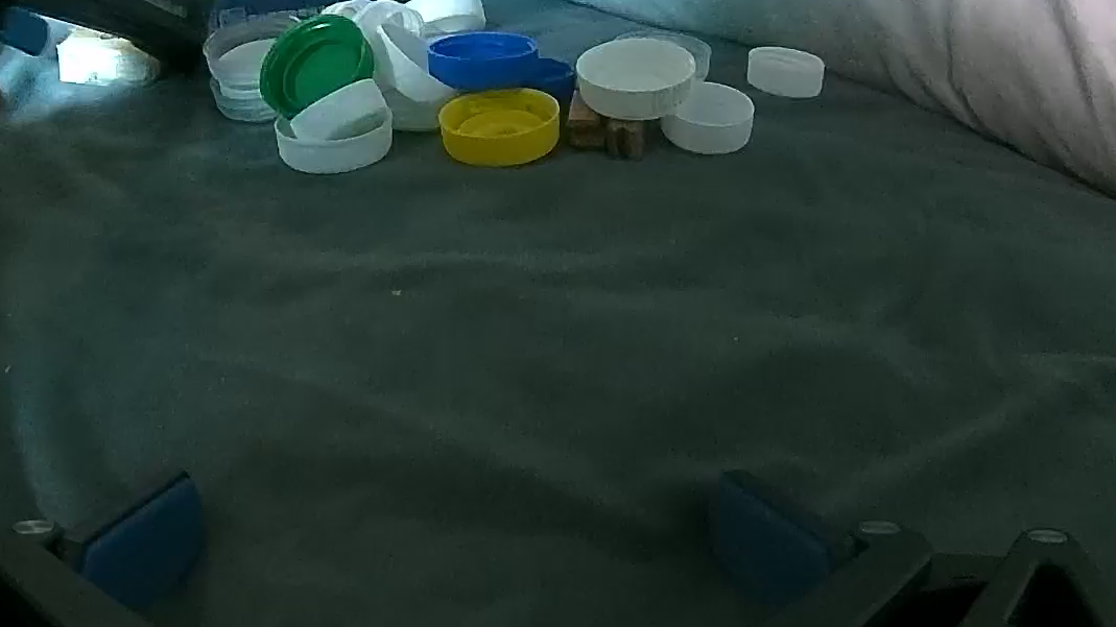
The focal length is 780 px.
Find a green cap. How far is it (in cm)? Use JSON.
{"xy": [316, 66], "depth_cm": 22.6}
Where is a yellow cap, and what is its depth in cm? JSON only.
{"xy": [500, 125], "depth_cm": 21.5}
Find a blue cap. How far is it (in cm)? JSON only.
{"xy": [489, 59], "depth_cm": 22.0}
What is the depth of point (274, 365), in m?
0.161
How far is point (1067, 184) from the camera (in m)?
0.194
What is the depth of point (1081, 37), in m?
0.183
